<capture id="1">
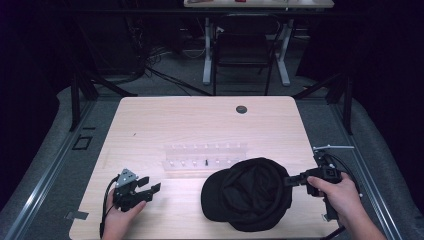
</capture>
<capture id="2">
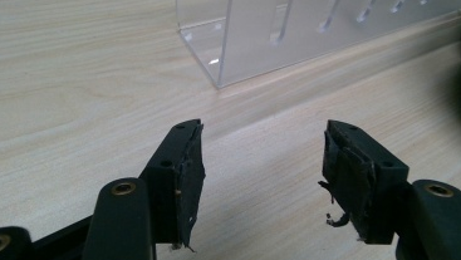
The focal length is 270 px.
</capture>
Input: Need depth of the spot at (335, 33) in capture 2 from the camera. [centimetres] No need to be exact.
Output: About 19 centimetres
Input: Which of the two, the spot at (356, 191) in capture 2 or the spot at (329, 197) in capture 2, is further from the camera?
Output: The spot at (329, 197) in capture 2
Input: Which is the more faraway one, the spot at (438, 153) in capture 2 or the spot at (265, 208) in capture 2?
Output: The spot at (438, 153) in capture 2
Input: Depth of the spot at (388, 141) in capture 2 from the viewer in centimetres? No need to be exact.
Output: About 17 centimetres
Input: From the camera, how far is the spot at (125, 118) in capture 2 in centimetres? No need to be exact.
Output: About 16 centimetres
